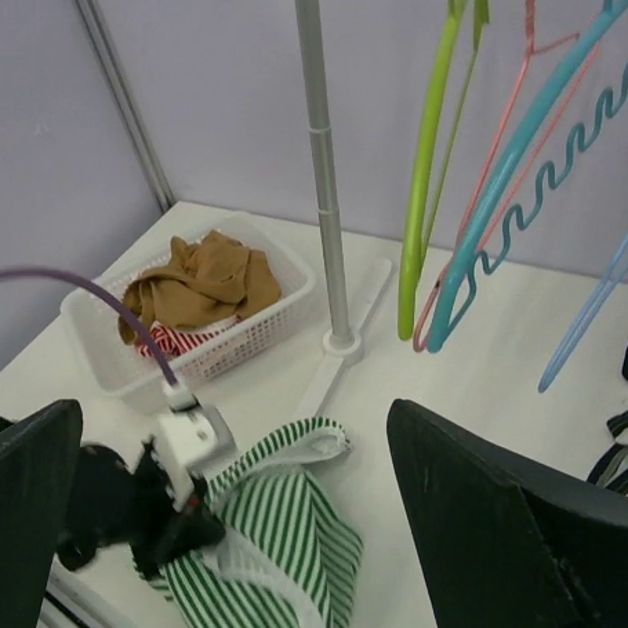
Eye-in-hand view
The striped cloth @ [267, 596] on the left side of the tool? no
What advance is still needed to bring the fingertips level with the striped cloth @ [267, 596]? roughly 2.4 inches
